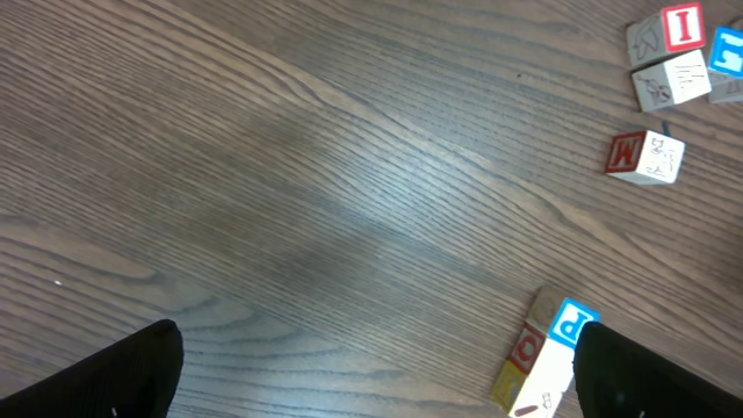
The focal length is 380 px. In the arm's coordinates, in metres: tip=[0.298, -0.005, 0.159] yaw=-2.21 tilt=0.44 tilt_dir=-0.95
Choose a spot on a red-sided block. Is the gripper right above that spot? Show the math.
Red-sided block: pixel (529, 343)
Where the gripper would land: (336, 250)
Offset right in the image ≈ 0.136 m
Offset up in the image ≈ -0.065 m
Image right, in the arm's axes = (cos(yaw), sin(yaw)) = (cos(-2.21), sin(-2.21)) = (-0.597, -0.803)
Image up, in the arm's axes = (-sin(yaw), cos(yaw)) = (0.803, -0.597)
Move = offset right × image right + offset up × image up = 0.136 × (-0.597, -0.803) + (-0.065) × (0.803, -0.597) = (-0.133, -0.070) m
New position = tip + move = (0.298, -0.005) + (-0.133, -0.070) = (0.165, -0.075) m
Length of the move = √((-0.133)² + (-0.070)²) = 0.150 m
Lined up (within 0.02 m)? 0.150 ≥ 0.02, so no
